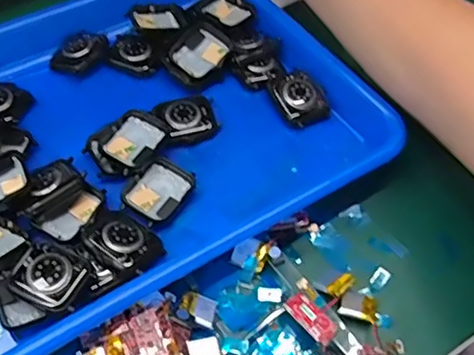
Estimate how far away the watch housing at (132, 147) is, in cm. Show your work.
Opposite edges: (98, 167), (162, 121)
Real size ≈ 5.3 cm
Size in the image = √((162 - 98)² + (167 - 121)²) = 79 px
Focal length ≈ 550 px
Depth = focal length × real size / size in the image = 550 × 5.3 / 79 = 36.9 cm
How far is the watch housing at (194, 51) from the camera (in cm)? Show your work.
Opposite edges: (219, 30), (179, 81)
Real size ≈ 4.8 cm
Size in the image = √((219 - 179)² + (81 - 30)²) = 65 px
Depth = focal length × real size / size in the image = 550 × 4.8 / 65 = 40.6 cm
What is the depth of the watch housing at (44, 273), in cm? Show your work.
Opposite edges: (17, 263), (76, 302)
Real size ≈ 4.0 cm
Size in the image = √((76 - 17)² + (302 - 263)²) = 71 px
Depth = focal length × real size / size in the image = 550 × 4.0 / 71 = 31.0 cm
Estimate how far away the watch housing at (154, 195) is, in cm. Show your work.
Opposite edges: (176, 165), (141, 215)
Real size ≈ 4.0 cm
Size in the image = √((176 - 141)² + (215 - 165)²) = 61 px
Depth = focal length × real size / size in the image = 550 × 4.0 / 61 = 36.1 cm
